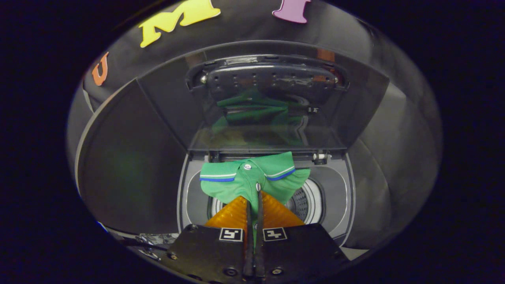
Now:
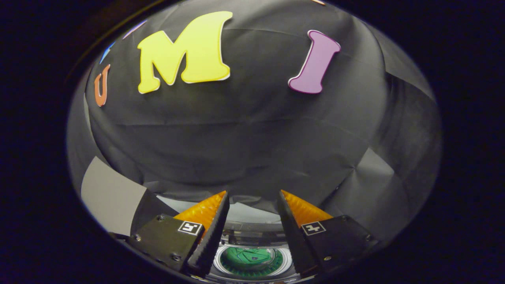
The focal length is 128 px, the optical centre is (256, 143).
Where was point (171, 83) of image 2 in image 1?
[171, 30]
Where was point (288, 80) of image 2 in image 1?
[272, 12]
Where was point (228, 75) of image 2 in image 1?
[219, 12]
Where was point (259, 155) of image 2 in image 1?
hidden
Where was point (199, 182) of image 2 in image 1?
hidden
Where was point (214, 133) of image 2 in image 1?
hidden
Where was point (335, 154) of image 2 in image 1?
hidden
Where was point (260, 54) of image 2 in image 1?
out of view
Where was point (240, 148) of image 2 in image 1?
hidden
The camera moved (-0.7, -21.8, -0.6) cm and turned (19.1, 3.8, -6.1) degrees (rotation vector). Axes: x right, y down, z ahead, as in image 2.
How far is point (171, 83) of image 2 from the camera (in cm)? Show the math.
In image 1: (171, 30)
Lens distortion: too large to triangulate
Estimated depth ≈ 29.2 cm
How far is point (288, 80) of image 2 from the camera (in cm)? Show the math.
In image 1: (272, 12)
Lens distortion: too large to triangulate
Estimated depth ≈ 32.9 cm
